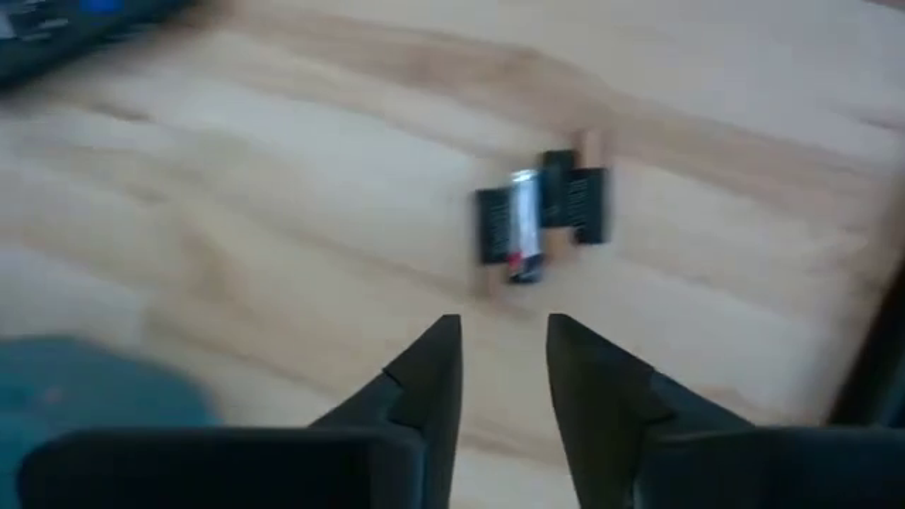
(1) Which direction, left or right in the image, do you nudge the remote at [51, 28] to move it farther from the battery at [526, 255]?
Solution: left
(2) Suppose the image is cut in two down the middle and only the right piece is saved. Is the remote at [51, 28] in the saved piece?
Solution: no
